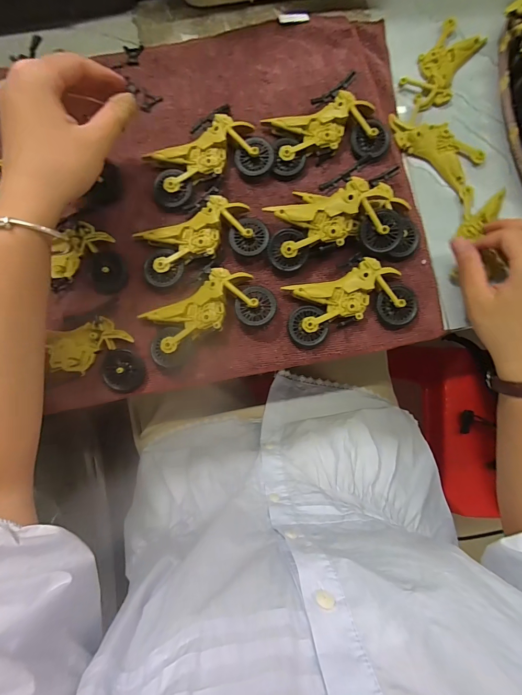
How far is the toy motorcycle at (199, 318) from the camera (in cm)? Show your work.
Endpoints: (151, 351), (274, 296)
Actual size ≈ 12.1 cm
Apparent size = √((274 - 151)² + (351 - 296)²) = 135 px
Focal length ≈ 340 px
Distance = focal length × actual size / apparent size = 340 × 12.1 / 135 = 30.5 cm
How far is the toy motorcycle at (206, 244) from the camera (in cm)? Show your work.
Endpoints: (144, 273), (267, 228)
Actual size ≈ 11.9 cm
Apparent size = √((267 - 144)² + (273 - 228)²) = 131 px
Distance = focal length × actual size / apparent size = 340 × 11.9 / 131 = 30.9 cm
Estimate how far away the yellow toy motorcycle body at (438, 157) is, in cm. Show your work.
Endpoints: (388, 117), (473, 191)
Actual size ≈ 11.1 cm
Apparent size = √((473 - 388)² + (191 - 117)²) = 113 px
Distance = focal length × actual size / apparent size = 340 × 11.1 / 113 = 33.4 cm
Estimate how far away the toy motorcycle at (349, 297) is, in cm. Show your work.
Endpoints: (287, 327), (415, 296)
Actual size ≈ 12.1 cm
Apparent size = √((415 - 287)² + (327 - 296)²) = 132 px
Distance = focal length × actual size / apparent size = 340 × 12.1 / 132 = 31.2 cm
